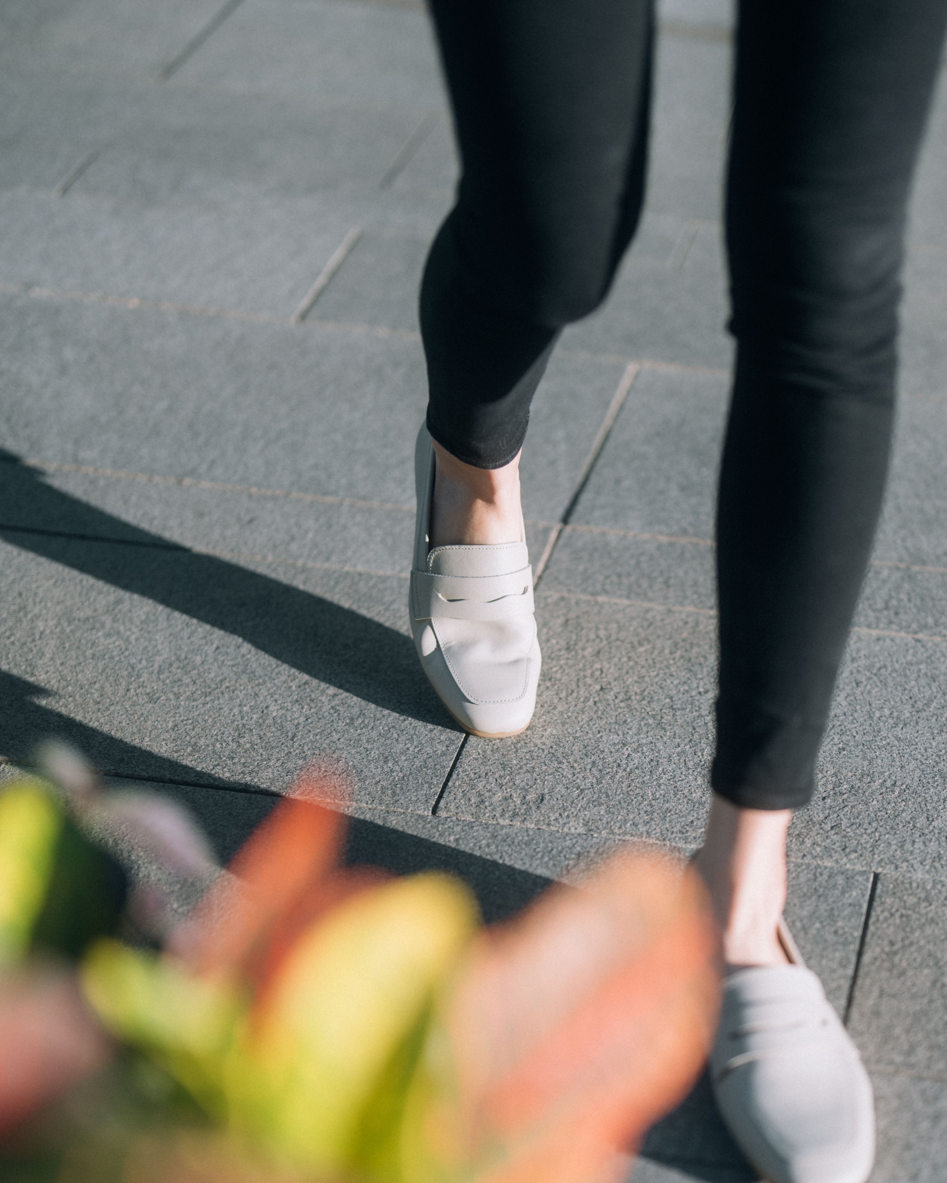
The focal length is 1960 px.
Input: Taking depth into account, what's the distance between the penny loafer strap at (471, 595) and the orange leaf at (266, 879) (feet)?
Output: Estimated: 2.3 ft.
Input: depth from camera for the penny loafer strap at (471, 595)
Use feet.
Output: 4.4 ft.
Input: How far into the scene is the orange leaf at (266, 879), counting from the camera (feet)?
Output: Looks like 2.1 ft.
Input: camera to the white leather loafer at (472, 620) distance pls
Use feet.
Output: About 4.4 ft.
